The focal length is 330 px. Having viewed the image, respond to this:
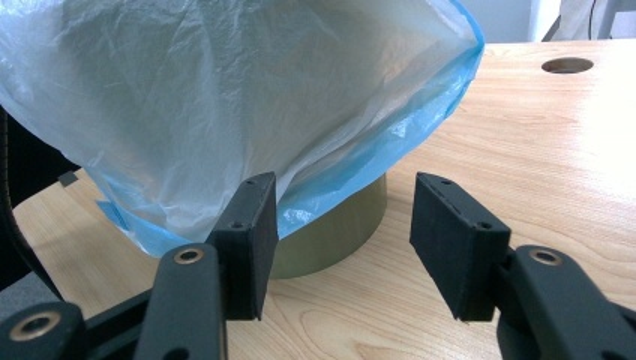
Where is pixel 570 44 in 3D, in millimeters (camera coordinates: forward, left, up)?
(431, -338, 180)

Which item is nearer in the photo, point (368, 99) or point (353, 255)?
point (368, 99)

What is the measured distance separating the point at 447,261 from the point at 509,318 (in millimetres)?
18

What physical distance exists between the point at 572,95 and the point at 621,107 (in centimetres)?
4.4

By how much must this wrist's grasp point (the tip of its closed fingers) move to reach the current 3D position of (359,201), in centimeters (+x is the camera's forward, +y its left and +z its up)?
(11.4, -2.0, -0.9)

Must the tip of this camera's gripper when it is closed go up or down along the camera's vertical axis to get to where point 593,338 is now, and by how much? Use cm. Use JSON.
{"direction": "down", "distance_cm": 1.9}

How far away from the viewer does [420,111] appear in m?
0.185

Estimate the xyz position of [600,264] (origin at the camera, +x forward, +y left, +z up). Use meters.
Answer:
(0.189, -0.165, -0.050)

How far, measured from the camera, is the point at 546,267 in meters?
0.066

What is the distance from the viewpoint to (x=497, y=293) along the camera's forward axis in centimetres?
7.5

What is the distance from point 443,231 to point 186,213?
12.1 centimetres

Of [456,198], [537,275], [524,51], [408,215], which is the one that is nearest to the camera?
[537,275]

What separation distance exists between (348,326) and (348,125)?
12.1 cm

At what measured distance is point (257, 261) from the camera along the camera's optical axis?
78 millimetres

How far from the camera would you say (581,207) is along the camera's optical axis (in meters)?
0.222

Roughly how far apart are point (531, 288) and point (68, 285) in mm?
357

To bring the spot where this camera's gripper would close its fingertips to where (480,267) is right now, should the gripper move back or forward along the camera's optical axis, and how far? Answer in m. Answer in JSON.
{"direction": "back", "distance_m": 0.037}

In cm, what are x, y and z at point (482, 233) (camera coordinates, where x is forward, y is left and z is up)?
(7.3, -3.7, -1.2)

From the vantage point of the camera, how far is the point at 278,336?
0.202m

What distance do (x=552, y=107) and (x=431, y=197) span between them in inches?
12.56

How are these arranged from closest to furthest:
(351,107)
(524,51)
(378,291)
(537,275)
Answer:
(537,275) → (351,107) → (378,291) → (524,51)

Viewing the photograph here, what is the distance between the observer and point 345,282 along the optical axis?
0.222 meters

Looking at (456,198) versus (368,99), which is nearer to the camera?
(456,198)

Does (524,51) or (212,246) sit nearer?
(212,246)

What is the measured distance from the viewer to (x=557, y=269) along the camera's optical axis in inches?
2.57

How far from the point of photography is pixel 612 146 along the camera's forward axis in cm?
26.3

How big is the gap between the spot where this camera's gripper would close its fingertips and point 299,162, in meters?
0.053
